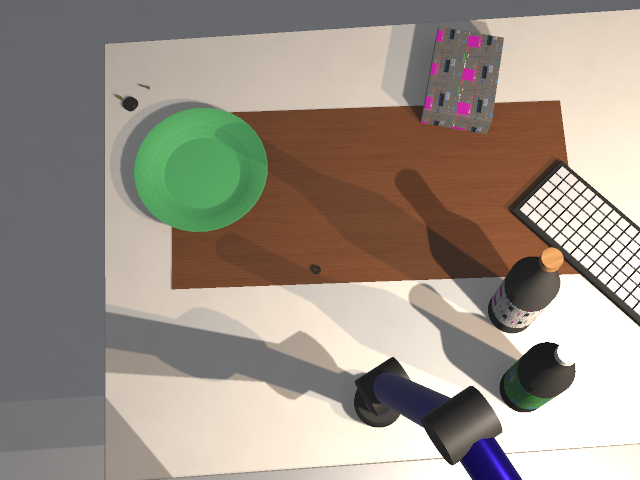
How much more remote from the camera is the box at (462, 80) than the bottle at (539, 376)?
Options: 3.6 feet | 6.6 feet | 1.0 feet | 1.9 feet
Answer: 1.0 feet
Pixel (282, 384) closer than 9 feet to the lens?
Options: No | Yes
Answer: Yes
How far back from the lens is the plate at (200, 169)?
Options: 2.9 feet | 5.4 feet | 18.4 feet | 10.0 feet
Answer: 5.4 feet
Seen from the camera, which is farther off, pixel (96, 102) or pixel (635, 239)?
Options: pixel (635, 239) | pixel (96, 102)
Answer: pixel (96, 102)
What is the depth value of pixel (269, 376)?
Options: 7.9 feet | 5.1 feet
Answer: 5.1 feet
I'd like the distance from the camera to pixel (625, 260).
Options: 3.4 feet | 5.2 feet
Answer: 5.2 feet
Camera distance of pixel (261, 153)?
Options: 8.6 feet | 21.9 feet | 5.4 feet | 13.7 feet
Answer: 5.4 feet
